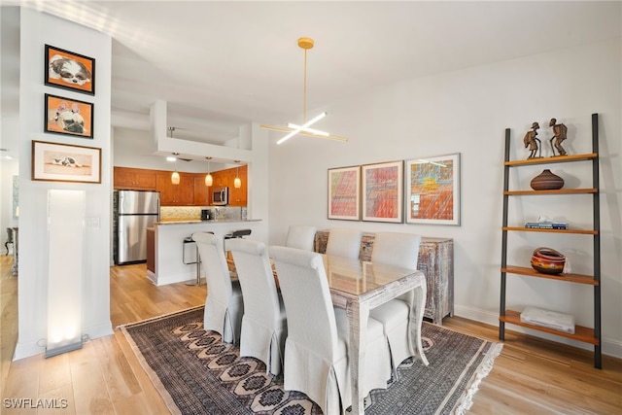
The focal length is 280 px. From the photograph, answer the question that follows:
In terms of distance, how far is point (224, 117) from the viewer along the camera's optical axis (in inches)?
201

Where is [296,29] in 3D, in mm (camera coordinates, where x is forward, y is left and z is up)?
(2518, 127, 1601)

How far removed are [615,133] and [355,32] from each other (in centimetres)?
242

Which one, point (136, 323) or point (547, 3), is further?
point (136, 323)

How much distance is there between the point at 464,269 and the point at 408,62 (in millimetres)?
2408

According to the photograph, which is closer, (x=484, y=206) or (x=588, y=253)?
(x=588, y=253)

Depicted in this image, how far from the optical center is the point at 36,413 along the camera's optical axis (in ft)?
5.54

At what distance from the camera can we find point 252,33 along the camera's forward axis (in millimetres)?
2594

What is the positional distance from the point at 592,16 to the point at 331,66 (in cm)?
222

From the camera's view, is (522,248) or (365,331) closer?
(365,331)

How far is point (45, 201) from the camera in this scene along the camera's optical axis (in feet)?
7.79

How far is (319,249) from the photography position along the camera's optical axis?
3980 mm

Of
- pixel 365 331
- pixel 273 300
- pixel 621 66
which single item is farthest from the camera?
pixel 621 66

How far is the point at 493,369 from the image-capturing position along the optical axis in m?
2.19

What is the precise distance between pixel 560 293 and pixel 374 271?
1923 millimetres

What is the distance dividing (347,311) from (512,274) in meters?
2.24

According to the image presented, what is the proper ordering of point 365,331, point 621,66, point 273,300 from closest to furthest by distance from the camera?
point 365,331, point 273,300, point 621,66

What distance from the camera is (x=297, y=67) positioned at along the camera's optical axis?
3229mm

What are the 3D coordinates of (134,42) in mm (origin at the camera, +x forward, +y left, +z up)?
(2738, 1727, 1617)

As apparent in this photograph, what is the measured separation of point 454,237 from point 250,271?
2.42m

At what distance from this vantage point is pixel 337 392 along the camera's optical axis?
5.33 ft

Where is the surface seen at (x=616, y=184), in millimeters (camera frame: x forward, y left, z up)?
(2400, -2623, 200)

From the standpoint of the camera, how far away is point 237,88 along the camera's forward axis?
3.85 metres
